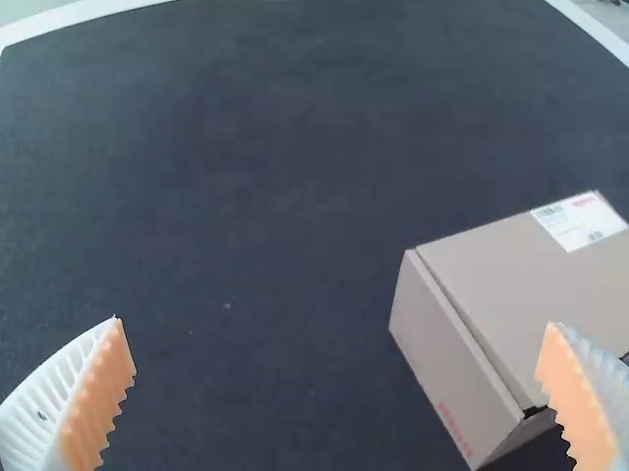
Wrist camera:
**Estimate the distance from the camera to the spot at pixel [311, 73].**
60.9 centimeters

**Assess if the spot at pixel [516, 70] is at a larger distance from the camera than the spot at pixel [440, 358]. Reply YES or NO.**
YES

**What is the distance between the spot at pixel [149, 165] and the spot at pixel [219, 384], measured point to point?**
24.2 centimeters

**how far the spot at pixel [311, 73] from the spot at pixel [544, 44]**
39.6 centimeters

**As seen in the photo, which lies farther from the camera: the spot at pixel [219, 384] or the spot at pixel [195, 148]?**
the spot at pixel [195, 148]

**How far is the spot at pixel [149, 165] from me, looking through this camera?**
48.8 centimeters

